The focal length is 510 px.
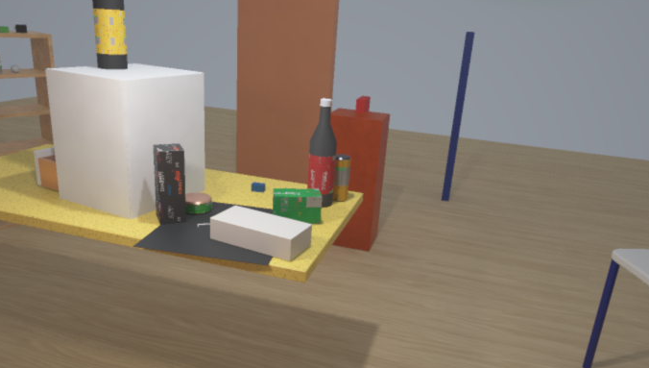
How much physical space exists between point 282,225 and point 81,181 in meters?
0.573

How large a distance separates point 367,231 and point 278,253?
1.502 m

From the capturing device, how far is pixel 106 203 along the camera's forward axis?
1314mm

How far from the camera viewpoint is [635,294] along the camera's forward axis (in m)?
2.373

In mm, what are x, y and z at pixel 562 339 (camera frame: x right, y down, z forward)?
(927, 607, 1980)

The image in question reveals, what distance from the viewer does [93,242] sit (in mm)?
2522

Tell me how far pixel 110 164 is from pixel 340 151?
4.566 ft

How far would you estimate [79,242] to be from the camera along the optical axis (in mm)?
2511

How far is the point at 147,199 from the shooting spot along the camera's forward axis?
132.3 centimetres

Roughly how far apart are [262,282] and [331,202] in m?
0.915

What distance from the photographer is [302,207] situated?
131.1 cm

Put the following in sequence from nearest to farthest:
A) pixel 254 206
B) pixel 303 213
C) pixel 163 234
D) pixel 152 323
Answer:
1. pixel 163 234
2. pixel 303 213
3. pixel 254 206
4. pixel 152 323

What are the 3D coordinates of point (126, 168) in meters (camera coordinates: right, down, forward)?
(-0.484, -0.037, 1.248)

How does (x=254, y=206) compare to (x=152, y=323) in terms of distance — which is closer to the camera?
(x=254, y=206)

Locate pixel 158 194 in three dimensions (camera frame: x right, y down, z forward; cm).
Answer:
(-40.2, 2.6, 124.0)

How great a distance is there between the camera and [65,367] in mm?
1645

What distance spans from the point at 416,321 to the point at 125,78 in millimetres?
1419

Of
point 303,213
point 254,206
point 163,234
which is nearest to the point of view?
point 163,234

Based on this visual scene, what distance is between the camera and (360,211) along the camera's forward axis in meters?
2.575

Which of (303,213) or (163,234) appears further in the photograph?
(303,213)

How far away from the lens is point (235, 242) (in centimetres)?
117.5

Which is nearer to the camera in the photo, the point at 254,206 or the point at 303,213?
the point at 303,213

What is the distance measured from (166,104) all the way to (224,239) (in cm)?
39.9
